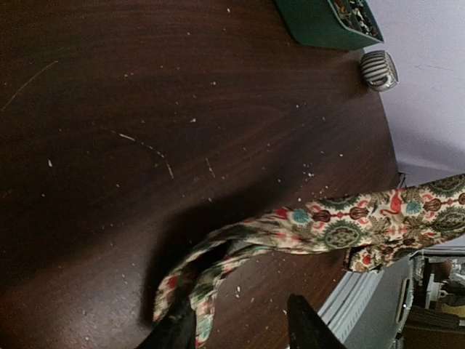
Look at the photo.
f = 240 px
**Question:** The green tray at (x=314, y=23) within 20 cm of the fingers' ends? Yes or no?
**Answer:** no

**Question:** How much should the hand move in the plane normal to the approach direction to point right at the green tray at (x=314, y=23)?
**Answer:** 9.8 cm right, 16.7 cm up

